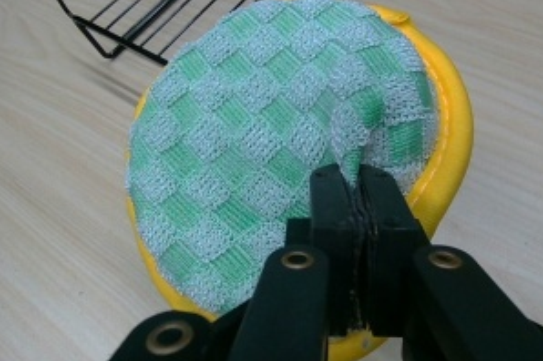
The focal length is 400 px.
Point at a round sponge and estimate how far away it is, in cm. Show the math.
Position in the image: (274, 126)
Opposite edges: (138, 223), (407, 42)
Apparent size = √((407 - 138)² + (223 - 42)²) = 324 px
Real size ≈ 10.1 cm
Distance from the camera = focal length · real size / apparent size = 400 · 10.1 / 324 = 12.5 cm
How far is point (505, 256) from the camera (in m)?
0.20
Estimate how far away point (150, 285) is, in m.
0.22
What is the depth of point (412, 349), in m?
0.07
